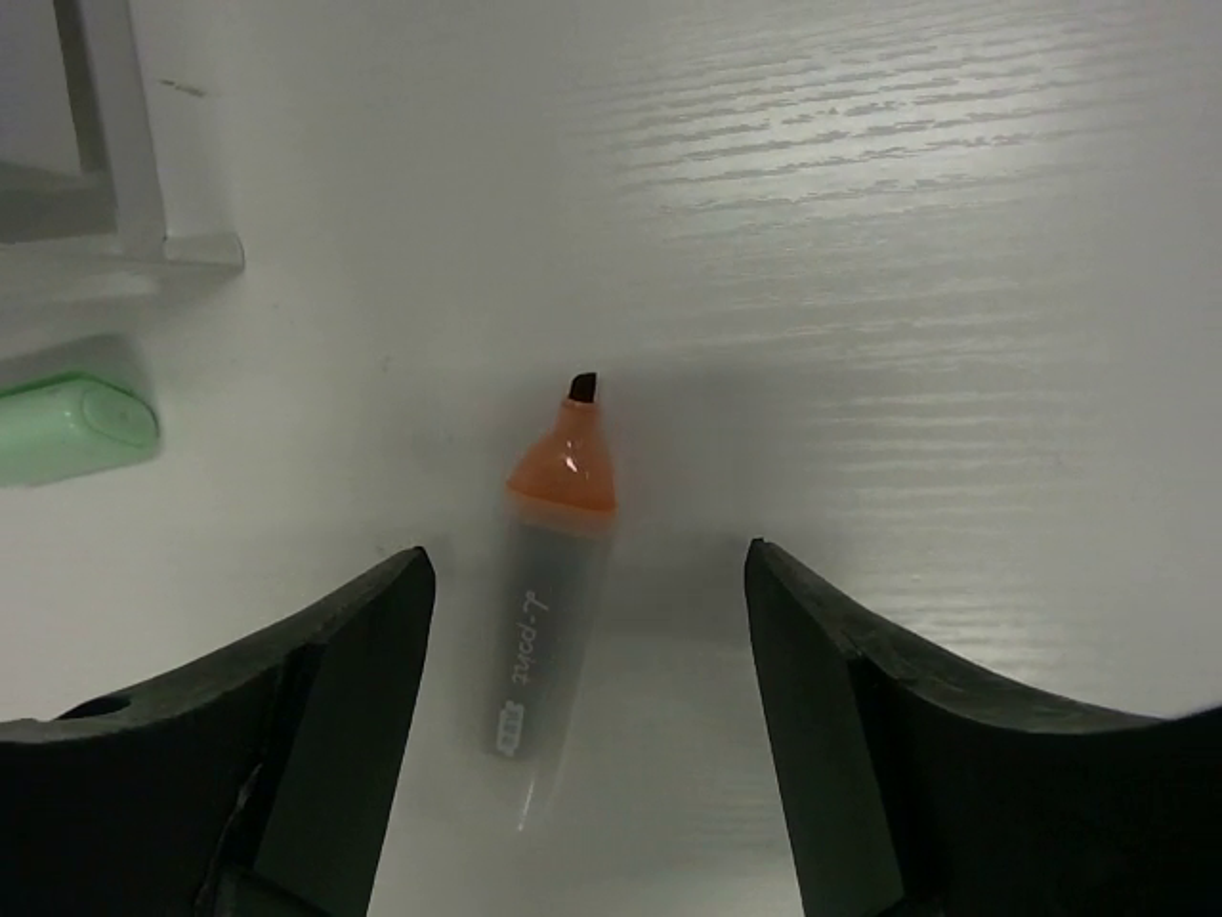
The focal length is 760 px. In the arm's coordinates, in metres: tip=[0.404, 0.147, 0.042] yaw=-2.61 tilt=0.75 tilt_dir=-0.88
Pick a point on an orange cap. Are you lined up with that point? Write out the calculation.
Orange cap: at (562, 482)
Spot straight below the gripper: (595, 551)
Error right in the picture ≈ -0.006 m
Error up in the picture ≈ 0.016 m
Picture right, in the arm's axes = (cos(yaw), sin(yaw)) = (cos(-2.61), sin(-2.61)) = (-0.862, -0.507)
Picture up, in the arm's axes = (-sin(yaw), cos(yaw)) = (0.507, -0.862)
Move = error right × picture right + error up × picture up = -0.006 × (-0.862, -0.507) + 0.016 × (0.507, -0.862) = (0.013, -0.011) m
New position = tip + move = (0.404, 0.147) + (0.013, -0.011) = (0.417, 0.136) m
Length of the move = √(0.013² + (-0.011)²) = 0.017 m
Lined up (within 0.02 m)? 0.017 < 0.02, so yes
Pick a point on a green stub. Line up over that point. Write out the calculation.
Green stub: at (65, 425)
Spot straight below the gripper: (595, 551)
Error right in the picture ≈ -0.107 m
Error up in the picture ≈ 0.029 m
Picture right, in the arm's axes = (cos(yaw), sin(yaw)) = (cos(-2.61), sin(-2.61)) = (-0.862, -0.507)
Picture up, in the arm's axes = (-sin(yaw), cos(yaw)) = (0.507, -0.862)
Move = error right × picture right + error up × picture up = -0.107 × (-0.862, -0.507) + 0.029 × (0.507, -0.862) = (0.107, 0.029) m
New position = tip + move = (0.404, 0.147) + (0.107, 0.029) = (0.511, 0.176) m
Length of the move = √(0.107² + 0.029²) = 0.111 m
Lined up to begin with (within 0.02 m)? 0.111 ≥ 0.02, so no
